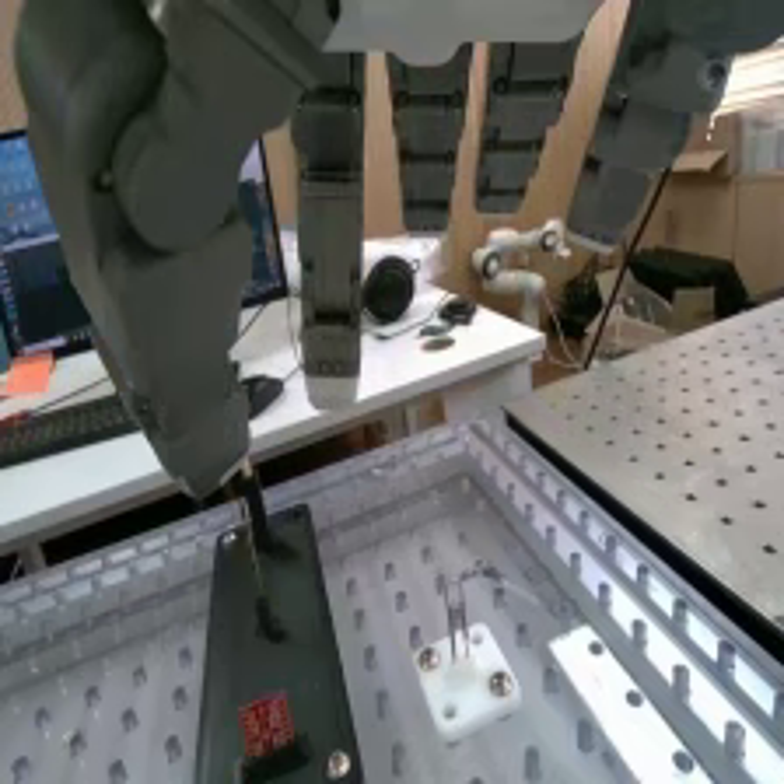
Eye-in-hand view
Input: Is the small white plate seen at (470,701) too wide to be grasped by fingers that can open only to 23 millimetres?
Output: Yes.
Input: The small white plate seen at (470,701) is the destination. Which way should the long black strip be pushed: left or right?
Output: Right.
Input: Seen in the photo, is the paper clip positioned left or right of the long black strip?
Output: Right.
